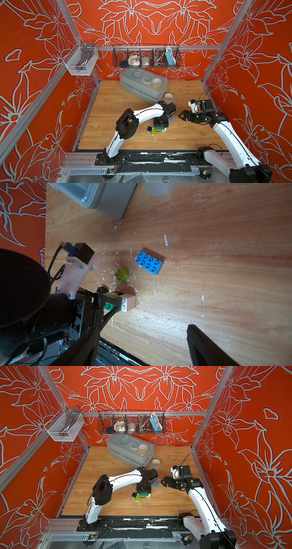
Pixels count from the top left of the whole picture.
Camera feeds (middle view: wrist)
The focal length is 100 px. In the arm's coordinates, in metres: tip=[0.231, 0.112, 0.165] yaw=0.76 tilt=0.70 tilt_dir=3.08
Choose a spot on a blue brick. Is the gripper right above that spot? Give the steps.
Blue brick: pixel (149, 262)
Going straight down, the gripper lands at: (177, 299)
Error right in the image: about -0.061 m
Error up in the image: about 0.077 m
Image right, in the arm's axes = (cos(yaw), sin(yaw)) = (cos(0.76), sin(0.76)) = (0.725, 0.689)
Image up, in the arm's axes = (-sin(yaw), cos(yaw)) = (-0.689, 0.725)
Move = error right * image right + error up * image up = -0.061 * (0.725, 0.689) + 0.077 * (-0.689, 0.725) = (-0.097, 0.014) m
Target = tip + move = (0.231, 0.112) + (-0.097, 0.014) = (0.134, 0.126) m
Distance to move = sqrt((-0.097)^2 + 0.014^2) = 0.098 m
Lined up (within 0.02 m)? 0.098 >= 0.02, so no
